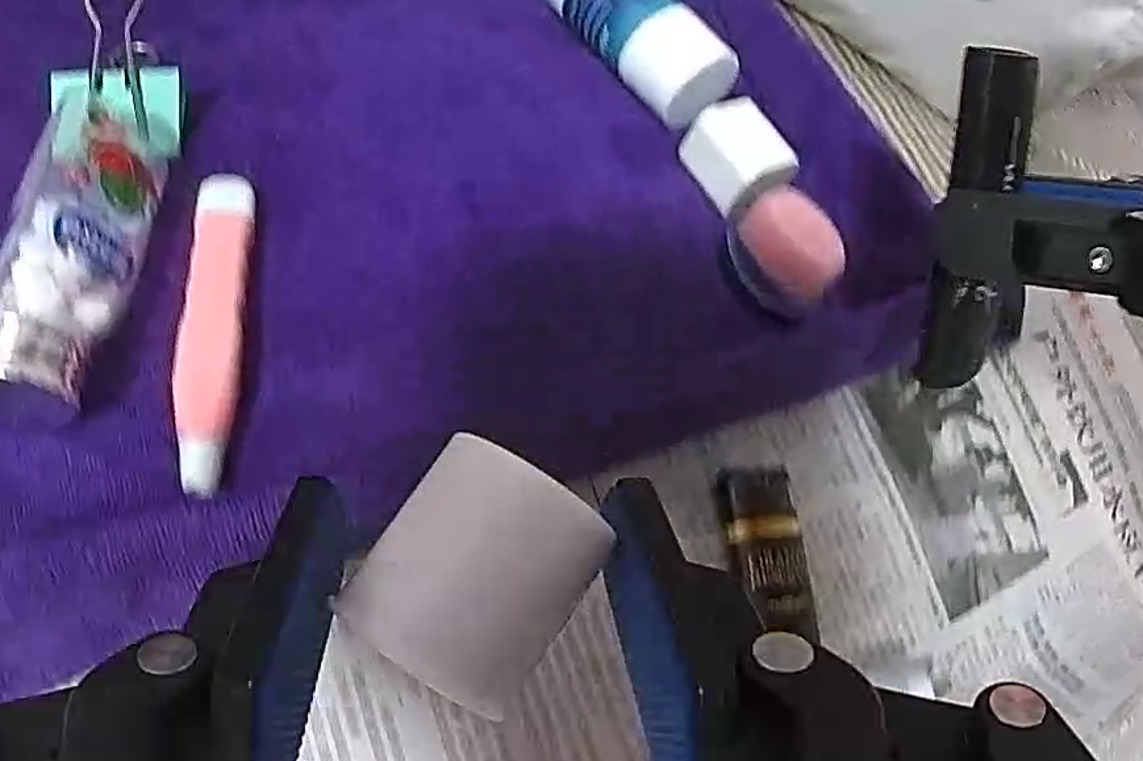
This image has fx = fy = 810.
[request] Moving the purple towel located at (487, 245) toward the small white cup: up or down, as seen in the picture?
[reply] down
[request] Is the width of the small white cup under 0.01 m?
[reply] no
[request] Which way does the small white cup need to move relative to the camera to reach the purple towel located at (487, 245), farther or closer?
[reply] farther
